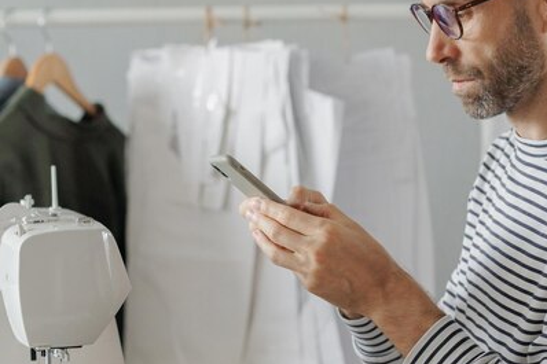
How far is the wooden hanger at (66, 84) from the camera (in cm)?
275.2
